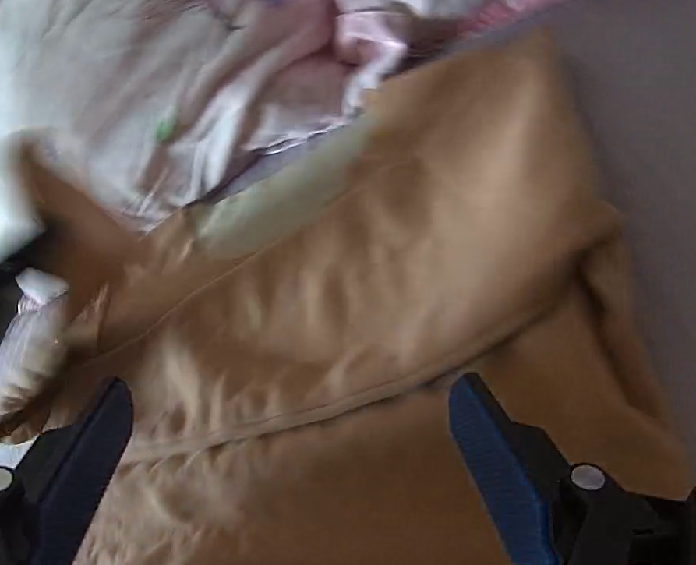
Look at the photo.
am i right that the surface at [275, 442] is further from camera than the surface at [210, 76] no
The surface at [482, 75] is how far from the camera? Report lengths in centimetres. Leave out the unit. 23
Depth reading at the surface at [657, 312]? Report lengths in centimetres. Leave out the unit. 15
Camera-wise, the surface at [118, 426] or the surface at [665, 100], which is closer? surface at [118, 426]
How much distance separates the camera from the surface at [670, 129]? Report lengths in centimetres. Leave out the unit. 18
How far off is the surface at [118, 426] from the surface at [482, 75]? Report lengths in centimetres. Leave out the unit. 23
